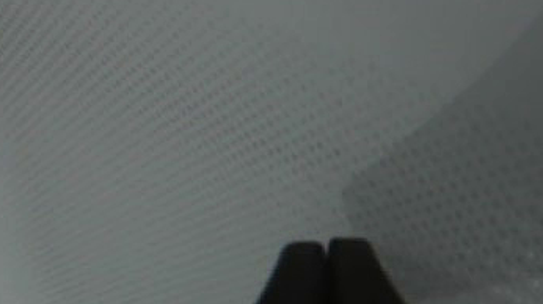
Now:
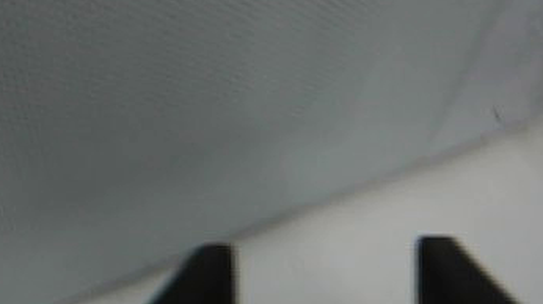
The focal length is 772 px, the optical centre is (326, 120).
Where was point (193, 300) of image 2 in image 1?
on the gripper
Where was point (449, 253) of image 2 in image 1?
on the gripper
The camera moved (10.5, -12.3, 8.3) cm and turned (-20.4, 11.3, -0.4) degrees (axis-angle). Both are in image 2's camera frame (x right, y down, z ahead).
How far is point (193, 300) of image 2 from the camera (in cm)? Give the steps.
Same point in image 1: it moves with the camera, so can't triangulate
Estimated depth ≈ 9.9 cm
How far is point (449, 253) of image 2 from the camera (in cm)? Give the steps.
Same point in image 1: it moves with the camera, so can't triangulate
Estimated depth ≈ 11.2 cm
